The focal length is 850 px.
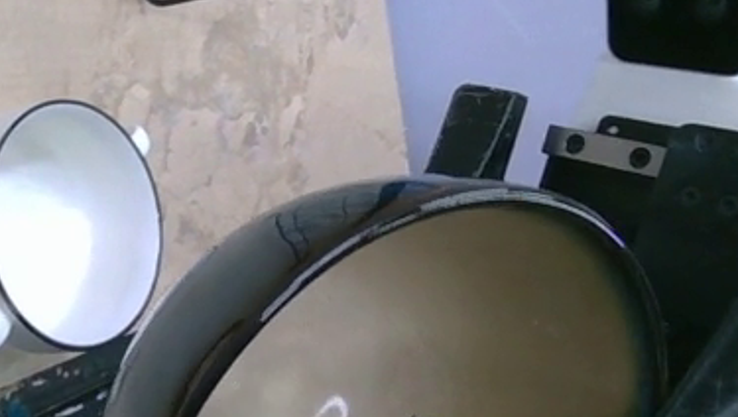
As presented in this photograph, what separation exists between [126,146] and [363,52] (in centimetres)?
41.3

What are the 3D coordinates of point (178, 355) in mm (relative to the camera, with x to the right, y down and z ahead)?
(-30, 23, 128)

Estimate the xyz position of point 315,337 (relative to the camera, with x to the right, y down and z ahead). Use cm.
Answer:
(-1.0, 2.3, 15.4)

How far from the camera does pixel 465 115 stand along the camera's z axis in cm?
27.0

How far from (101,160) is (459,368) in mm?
252

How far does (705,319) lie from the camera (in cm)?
22.6

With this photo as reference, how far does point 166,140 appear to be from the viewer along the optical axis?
0.493 meters

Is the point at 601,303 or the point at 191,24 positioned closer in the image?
the point at 601,303

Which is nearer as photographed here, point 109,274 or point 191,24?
point 109,274

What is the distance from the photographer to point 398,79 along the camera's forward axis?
88.8cm

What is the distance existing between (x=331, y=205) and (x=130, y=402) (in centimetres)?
4.6

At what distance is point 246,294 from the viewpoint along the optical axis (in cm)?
12.9

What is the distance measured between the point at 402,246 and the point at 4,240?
282 mm

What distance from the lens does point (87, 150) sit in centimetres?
37.2

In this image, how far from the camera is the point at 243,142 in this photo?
0.572 metres

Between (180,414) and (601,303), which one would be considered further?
(601,303)

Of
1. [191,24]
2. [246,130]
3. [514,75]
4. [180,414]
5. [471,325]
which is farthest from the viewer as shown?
[514,75]

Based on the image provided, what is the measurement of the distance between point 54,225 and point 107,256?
0.030 meters

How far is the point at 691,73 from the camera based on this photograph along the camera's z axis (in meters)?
0.259

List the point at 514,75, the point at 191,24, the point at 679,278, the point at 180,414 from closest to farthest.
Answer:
the point at 180,414, the point at 679,278, the point at 191,24, the point at 514,75

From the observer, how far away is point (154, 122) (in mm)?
484

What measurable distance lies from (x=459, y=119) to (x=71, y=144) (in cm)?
18.5

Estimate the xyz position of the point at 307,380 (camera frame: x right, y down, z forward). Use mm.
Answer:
(-12, 32, 157)
